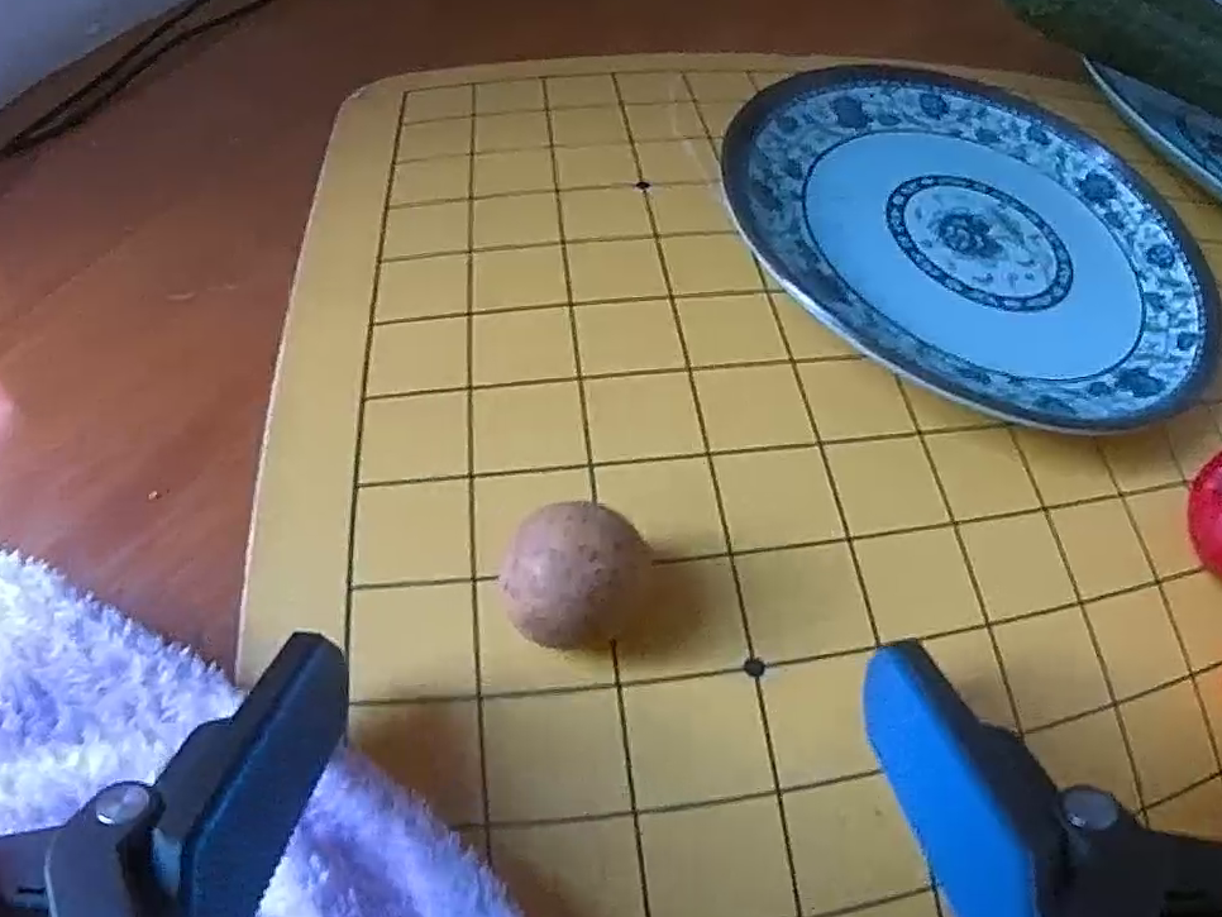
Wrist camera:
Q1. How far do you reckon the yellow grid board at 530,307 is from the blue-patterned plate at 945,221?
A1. 11.6cm.

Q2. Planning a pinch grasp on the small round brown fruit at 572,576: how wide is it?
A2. 2.2cm.

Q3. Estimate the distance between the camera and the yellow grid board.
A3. 17.8cm.

